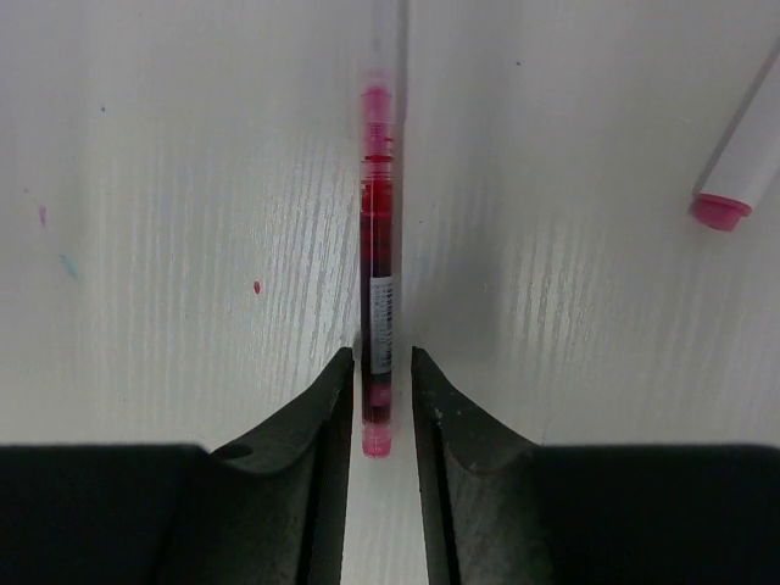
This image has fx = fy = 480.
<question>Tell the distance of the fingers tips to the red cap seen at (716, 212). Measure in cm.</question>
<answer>The gap is 10.2cm.</answer>
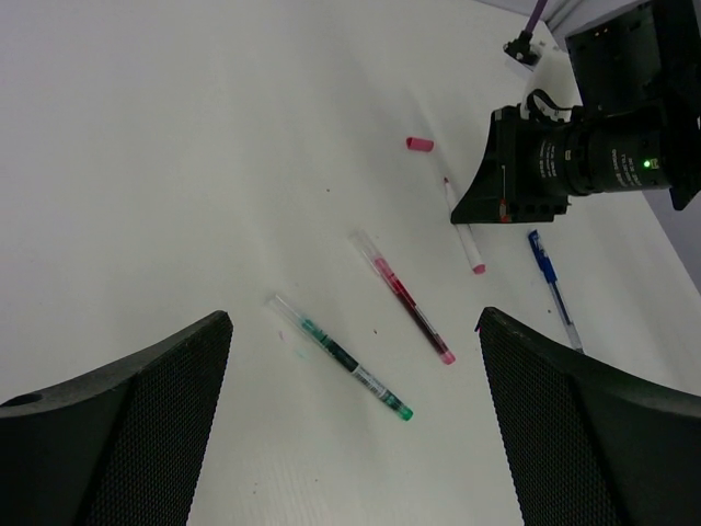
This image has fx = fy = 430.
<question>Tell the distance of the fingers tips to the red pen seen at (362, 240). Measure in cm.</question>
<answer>The gap is 24.4cm.</answer>
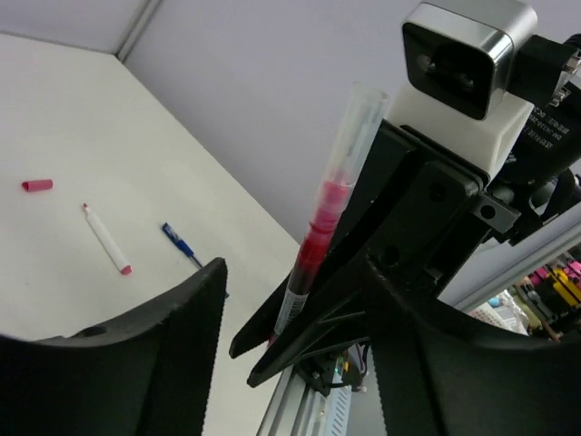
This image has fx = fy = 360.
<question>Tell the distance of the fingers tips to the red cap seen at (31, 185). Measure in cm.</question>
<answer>The gap is 41.4cm.</answer>
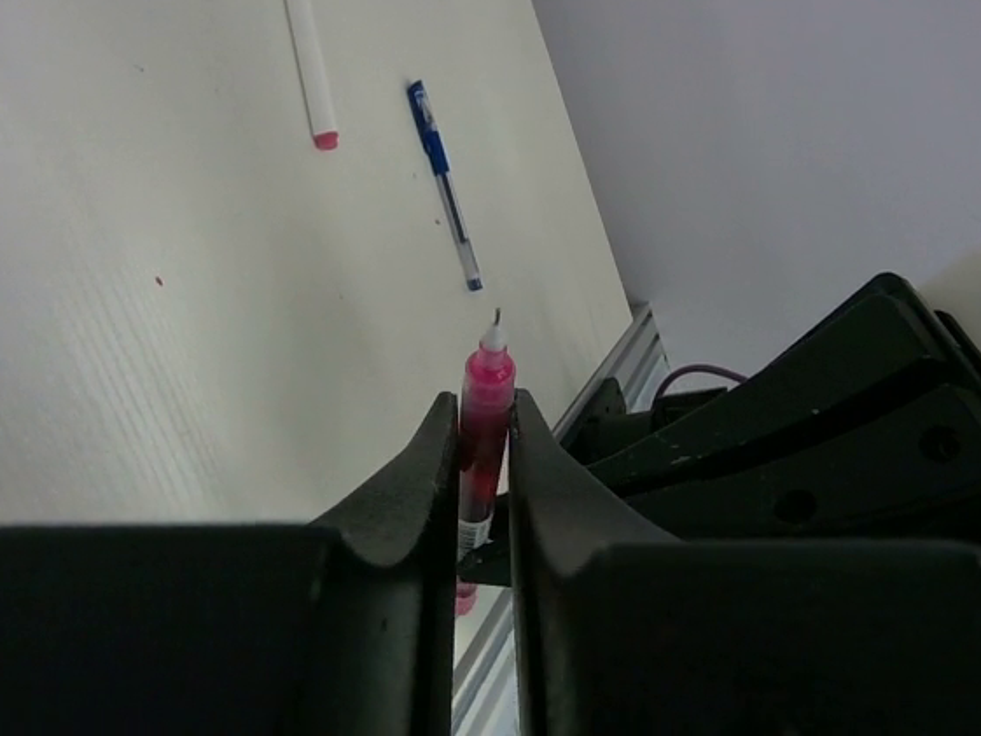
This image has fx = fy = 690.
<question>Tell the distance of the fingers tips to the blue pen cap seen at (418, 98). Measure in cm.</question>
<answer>The gap is 36.1cm.</answer>
